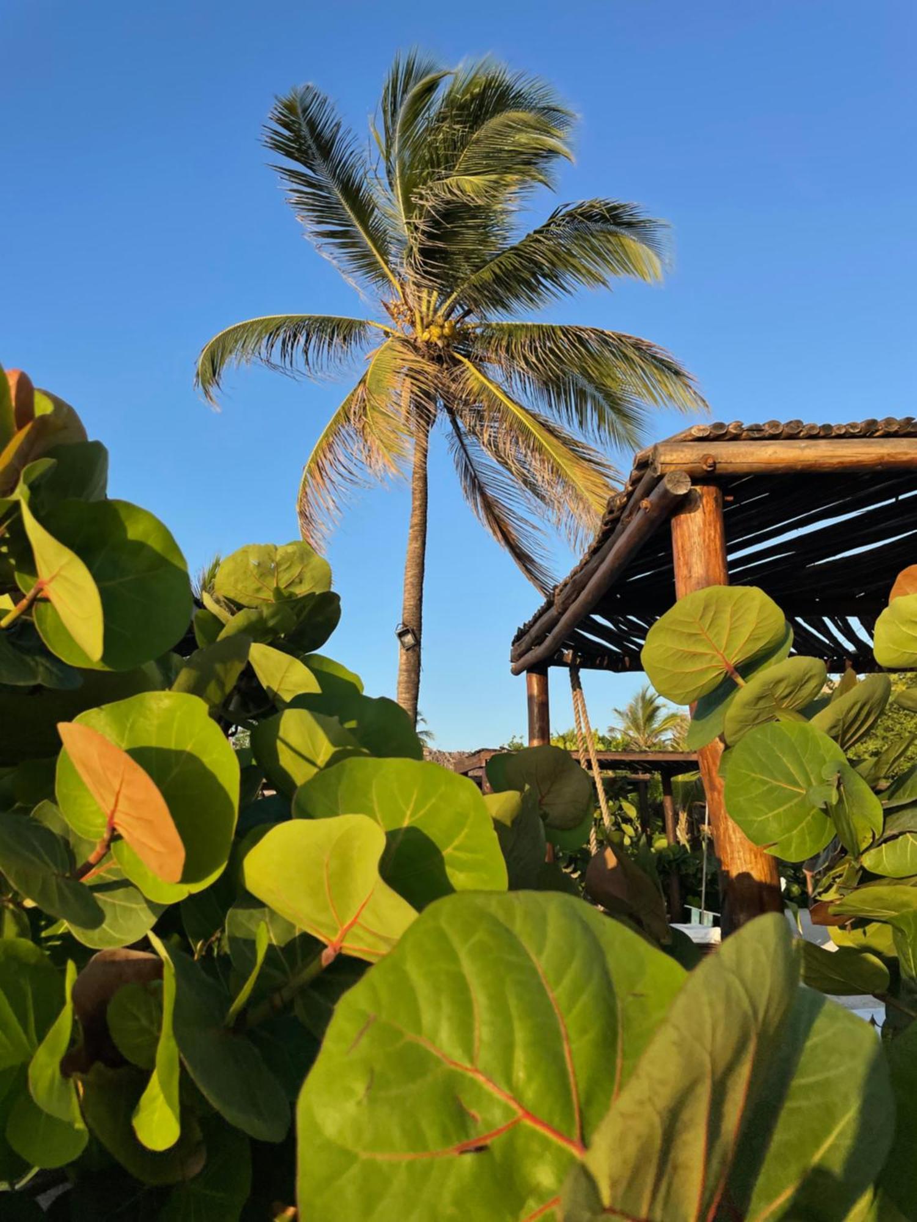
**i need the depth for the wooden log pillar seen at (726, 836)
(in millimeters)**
4441 mm

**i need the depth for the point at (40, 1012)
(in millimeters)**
1721 mm

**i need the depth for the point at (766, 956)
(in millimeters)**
1577 mm

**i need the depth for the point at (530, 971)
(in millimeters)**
1605 mm

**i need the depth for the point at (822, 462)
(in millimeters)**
5806 mm

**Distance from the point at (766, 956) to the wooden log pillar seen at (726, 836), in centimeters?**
294 cm

